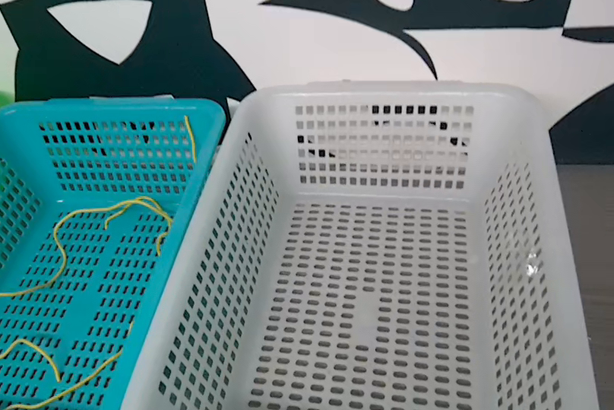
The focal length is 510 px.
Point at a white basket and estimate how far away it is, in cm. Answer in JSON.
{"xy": [362, 380], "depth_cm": 40.4}
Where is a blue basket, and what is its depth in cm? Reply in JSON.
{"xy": [52, 158], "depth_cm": 56.3}
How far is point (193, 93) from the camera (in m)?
0.571
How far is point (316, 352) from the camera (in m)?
0.425
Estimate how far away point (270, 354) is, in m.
0.428
